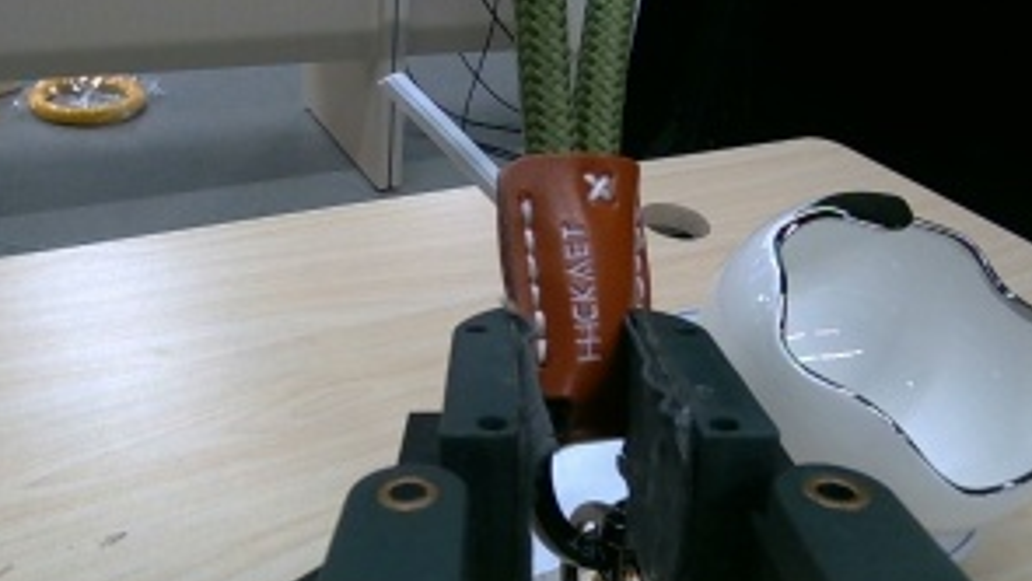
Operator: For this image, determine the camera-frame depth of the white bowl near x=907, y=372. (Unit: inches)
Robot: about 13.2 in
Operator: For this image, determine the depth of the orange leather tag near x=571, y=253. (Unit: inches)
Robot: about 4.3 in
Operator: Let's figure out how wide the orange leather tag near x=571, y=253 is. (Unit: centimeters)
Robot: about 2.1 cm
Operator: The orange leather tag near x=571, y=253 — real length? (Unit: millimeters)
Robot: about 40 mm
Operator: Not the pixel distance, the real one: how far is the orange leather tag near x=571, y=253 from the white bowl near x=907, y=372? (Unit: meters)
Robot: about 0.284 m
